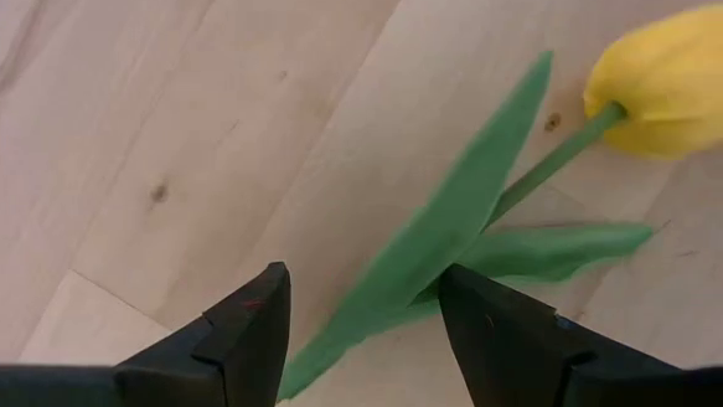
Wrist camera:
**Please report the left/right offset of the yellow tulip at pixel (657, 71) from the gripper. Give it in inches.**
Estimate: 2 in to the right.

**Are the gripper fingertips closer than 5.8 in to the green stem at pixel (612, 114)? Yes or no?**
Yes.

